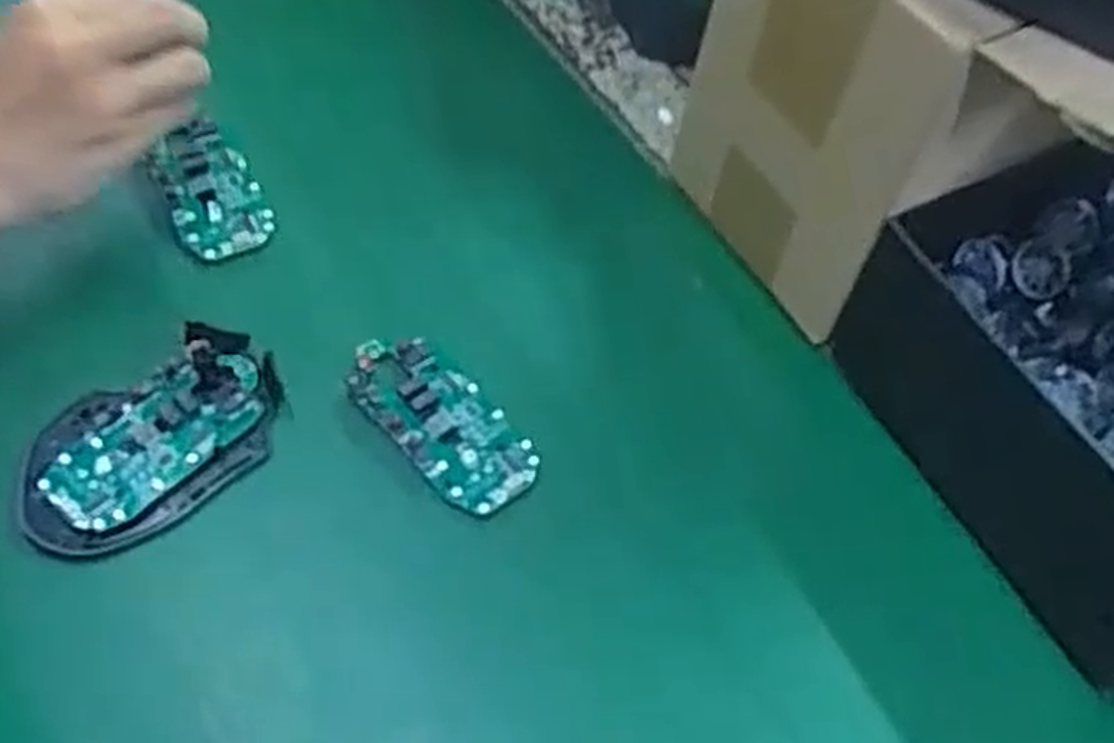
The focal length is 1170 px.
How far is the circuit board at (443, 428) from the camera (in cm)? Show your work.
Edge pixels: (362, 343), (514, 501)
Physical size ≈ 9.4 cm
Size in the image = sqrt((514 - 362)^2 + (501 - 343)^2) = 219 px
Depth = focal length * physical size / size in the image = 1170 * 9.4 / 219 = 50.2 cm
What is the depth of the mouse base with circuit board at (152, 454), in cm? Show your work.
Edge pixels: (23, 535), (273, 359)
Physical size ≈ 12.7 cm
Size in the image = sqrt((273 - 23)^2 + (535 - 359)^2) = 306 px
Depth = focal length * physical size / size in the image = 1170 * 12.7 / 306 = 48.6 cm
